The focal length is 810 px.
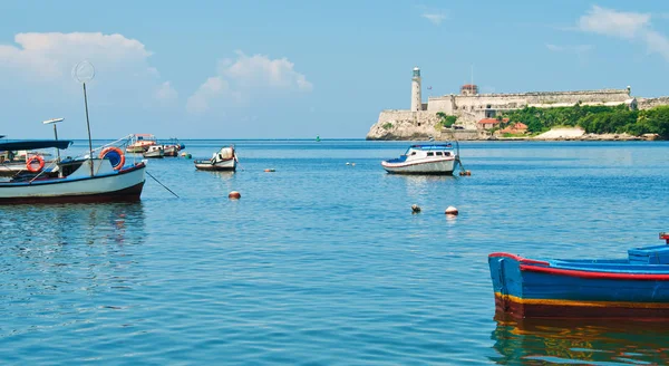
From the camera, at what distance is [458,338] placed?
41.4 feet

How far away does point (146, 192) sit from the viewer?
45.2m

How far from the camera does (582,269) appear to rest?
13.1 meters

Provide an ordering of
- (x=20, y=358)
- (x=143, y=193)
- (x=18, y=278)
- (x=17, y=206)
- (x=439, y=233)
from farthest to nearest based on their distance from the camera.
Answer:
(x=143, y=193) > (x=17, y=206) > (x=439, y=233) > (x=18, y=278) > (x=20, y=358)

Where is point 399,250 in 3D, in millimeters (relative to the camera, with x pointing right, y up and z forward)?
(1766, -1826, 21797)

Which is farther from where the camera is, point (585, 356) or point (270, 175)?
point (270, 175)

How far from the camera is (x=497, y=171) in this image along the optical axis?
6988 centimetres

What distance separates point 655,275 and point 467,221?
16.2 meters

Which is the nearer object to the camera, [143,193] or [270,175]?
[143,193]

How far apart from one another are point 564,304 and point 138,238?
15.3 m

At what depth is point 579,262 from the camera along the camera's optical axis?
13734 mm

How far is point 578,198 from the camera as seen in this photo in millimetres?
39875

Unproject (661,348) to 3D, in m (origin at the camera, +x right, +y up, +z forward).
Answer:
(4.95, -2.50, 12.18)

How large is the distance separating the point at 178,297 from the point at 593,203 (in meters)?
25.6

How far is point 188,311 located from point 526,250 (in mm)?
10757

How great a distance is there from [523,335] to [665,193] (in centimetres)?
3231

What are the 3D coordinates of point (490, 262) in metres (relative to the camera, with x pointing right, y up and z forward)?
(2.70, -1.38, 13.98)

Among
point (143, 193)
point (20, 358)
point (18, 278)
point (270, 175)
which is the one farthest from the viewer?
point (270, 175)

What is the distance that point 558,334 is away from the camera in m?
12.9

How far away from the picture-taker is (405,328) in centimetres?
1311

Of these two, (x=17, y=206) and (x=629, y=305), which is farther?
(x=17, y=206)

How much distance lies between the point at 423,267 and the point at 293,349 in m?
7.47

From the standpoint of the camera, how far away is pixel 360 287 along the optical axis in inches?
649
